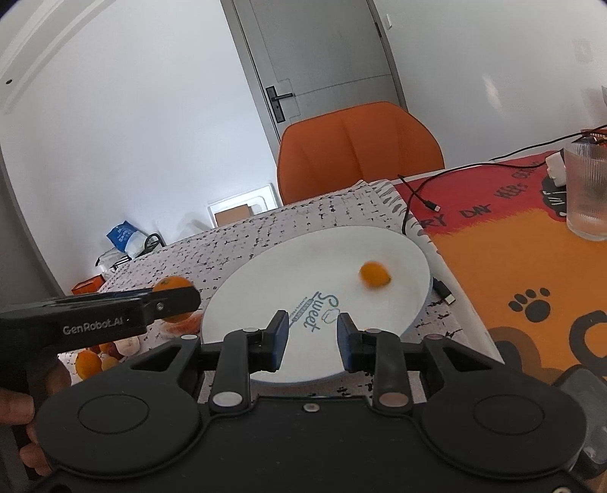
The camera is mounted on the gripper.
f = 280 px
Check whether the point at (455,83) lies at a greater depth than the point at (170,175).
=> no
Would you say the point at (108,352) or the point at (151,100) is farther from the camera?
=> the point at (151,100)
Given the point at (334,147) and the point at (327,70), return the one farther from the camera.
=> the point at (327,70)
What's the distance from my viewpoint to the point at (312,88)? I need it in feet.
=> 4.9 ft
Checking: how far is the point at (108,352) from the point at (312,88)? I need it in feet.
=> 5.4 ft
